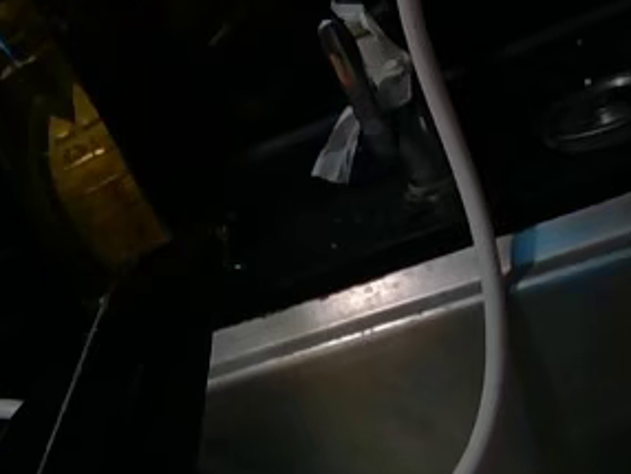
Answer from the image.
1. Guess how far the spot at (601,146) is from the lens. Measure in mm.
444 mm
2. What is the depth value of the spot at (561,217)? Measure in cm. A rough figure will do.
43 cm
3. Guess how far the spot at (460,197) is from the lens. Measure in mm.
473 mm
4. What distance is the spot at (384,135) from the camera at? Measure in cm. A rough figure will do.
44 cm
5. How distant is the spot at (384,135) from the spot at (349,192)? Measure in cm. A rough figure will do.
12 cm
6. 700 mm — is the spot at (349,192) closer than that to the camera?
Yep
